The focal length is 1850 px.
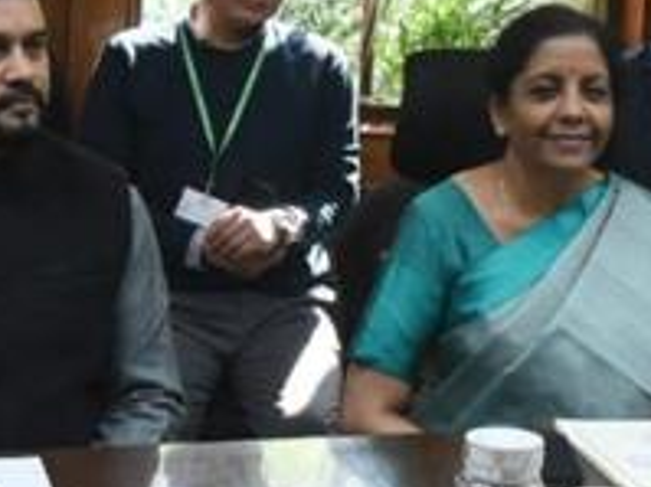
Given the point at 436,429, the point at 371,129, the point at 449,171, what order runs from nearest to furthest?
the point at 436,429, the point at 449,171, the point at 371,129

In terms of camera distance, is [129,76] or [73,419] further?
[129,76]

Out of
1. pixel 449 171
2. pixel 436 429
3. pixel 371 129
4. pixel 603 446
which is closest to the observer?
pixel 603 446

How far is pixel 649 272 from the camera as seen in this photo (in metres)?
2.52

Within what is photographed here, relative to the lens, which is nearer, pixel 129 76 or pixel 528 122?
pixel 528 122

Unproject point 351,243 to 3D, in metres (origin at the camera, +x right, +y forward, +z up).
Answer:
(0.04, 2.91, 0.00)

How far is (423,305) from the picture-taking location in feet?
8.22

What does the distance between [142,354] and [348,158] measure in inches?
46.9

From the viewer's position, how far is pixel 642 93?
3.85 m

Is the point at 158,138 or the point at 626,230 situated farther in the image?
the point at 158,138

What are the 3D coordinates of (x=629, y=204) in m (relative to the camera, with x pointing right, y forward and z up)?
(0.43, 2.58, 0.06)

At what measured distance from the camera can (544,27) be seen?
2.66 meters

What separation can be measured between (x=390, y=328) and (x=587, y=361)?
0.89ft

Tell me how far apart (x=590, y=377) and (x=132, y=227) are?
25.4 inches

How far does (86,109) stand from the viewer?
11.7 ft

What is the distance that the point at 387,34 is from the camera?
4.38 metres

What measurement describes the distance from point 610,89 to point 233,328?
104 cm

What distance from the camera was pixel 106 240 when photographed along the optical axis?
2475mm

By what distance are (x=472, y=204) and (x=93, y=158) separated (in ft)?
1.71

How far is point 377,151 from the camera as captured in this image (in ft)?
14.1

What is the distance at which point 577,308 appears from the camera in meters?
2.43

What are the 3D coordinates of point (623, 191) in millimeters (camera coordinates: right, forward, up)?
(421, 2603, 74)

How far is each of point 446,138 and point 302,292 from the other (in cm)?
49
